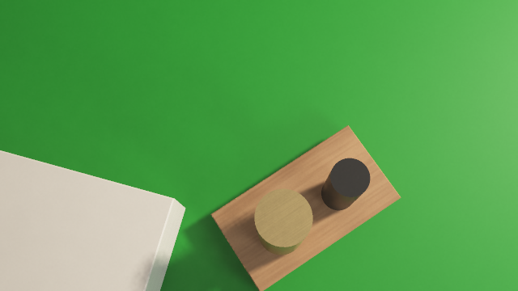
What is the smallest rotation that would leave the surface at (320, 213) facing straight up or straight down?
Approx. 0 degrees.
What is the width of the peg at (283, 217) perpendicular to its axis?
Approx. 3 centimetres.
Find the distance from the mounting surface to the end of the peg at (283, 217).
Approx. 7 centimetres.
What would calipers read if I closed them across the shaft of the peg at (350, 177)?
Approx. 2 centimetres.
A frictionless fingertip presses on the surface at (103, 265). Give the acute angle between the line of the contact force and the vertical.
Approx. 0 degrees.
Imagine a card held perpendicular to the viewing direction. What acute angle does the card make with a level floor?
Approx. 14 degrees.
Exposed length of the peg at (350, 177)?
Approx. 5 centimetres.
